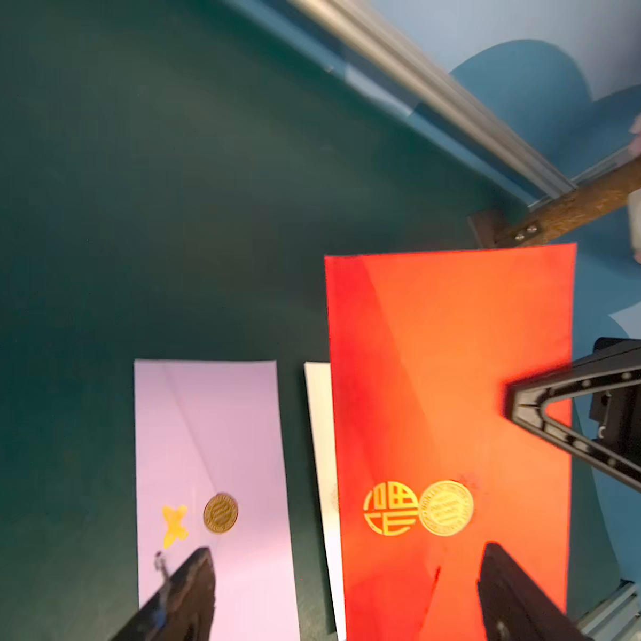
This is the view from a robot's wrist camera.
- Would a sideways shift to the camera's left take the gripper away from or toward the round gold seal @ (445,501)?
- away from
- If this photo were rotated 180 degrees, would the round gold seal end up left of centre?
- yes
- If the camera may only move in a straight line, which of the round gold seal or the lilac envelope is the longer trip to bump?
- the lilac envelope
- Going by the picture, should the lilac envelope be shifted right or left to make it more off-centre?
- left
